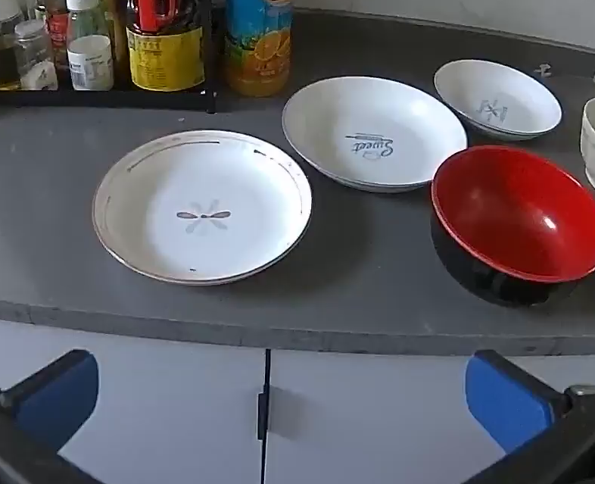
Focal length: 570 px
<question>Report the depth value at the point at (236, 403). Measure in inches. Roughly is fine.</question>
<answer>22 in</answer>
<question>What distance separates the point at (236, 403) from the point at (369, 413) in inches? Roughly is fine.</question>
<answer>5 in</answer>
<question>Looking at this photo, what's the depth of the point at (184, 173) in inches? Roughly is fine.</question>
<answer>22 in</answer>
<question>Camera distance of the point at (522, 68) in inches? Roughly is fine.</question>
<answer>31 in</answer>
<question>Tell me the distance between the camera and the point at (397, 437). Measure in inches. Roughly is fine.</question>
<answer>24 in</answer>
<question>What's the straight distance from the point at (492, 212) over to the point at (522, 68) in inches? Roughly is fine.</question>
<answer>16 in</answer>
